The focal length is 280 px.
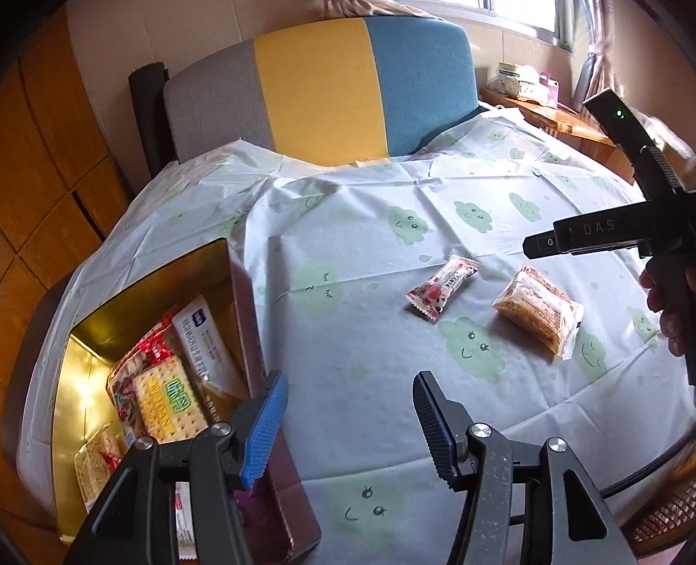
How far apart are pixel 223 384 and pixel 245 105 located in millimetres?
902

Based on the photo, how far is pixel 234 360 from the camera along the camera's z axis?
7.57 inches

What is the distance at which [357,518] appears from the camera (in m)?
0.123

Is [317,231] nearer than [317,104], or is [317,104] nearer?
[317,231]

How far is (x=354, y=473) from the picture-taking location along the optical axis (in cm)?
14.6

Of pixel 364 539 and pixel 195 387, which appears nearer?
pixel 364 539

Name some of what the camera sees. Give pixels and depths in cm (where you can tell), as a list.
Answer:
- gold-lined box (237,304): 19.0 cm
- pink floral bar (441,287): 22.8 cm
- clear-wrapped brown cake (536,309)

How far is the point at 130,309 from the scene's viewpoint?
0.826 feet

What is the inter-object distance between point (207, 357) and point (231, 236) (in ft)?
0.640

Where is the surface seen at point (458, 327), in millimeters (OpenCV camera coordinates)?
(92, 36, 215)

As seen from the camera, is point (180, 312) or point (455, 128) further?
point (455, 128)

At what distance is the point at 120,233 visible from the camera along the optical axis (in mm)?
484

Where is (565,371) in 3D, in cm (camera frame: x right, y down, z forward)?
(18.4, 7.1, 16.8)

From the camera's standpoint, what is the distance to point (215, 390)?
170 millimetres

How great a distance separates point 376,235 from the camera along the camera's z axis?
30.2 cm

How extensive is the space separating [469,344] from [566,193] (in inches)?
14.84

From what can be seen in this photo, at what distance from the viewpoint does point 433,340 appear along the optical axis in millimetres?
209

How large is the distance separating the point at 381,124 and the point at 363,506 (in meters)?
0.965
